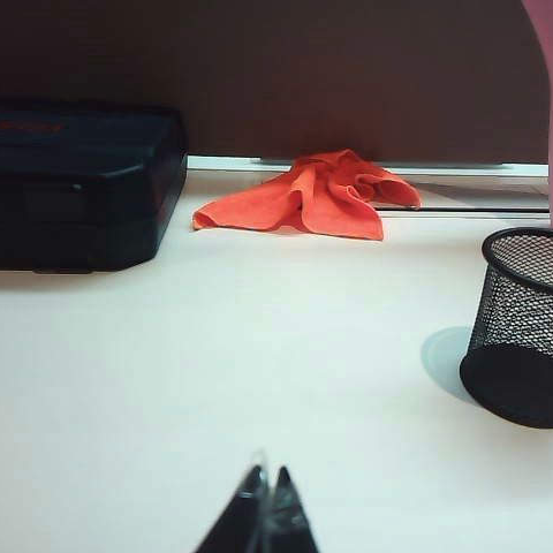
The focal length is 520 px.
Prompt: What's the approach distance from the fingertips to the dark case at (57, 186)?
Response: Roughly 33.5 cm ahead of the tips.

Prompt: how much to nudge the hand left or right for the dark case at (57, 186)
Response: 20.2 cm to the left, more or less.

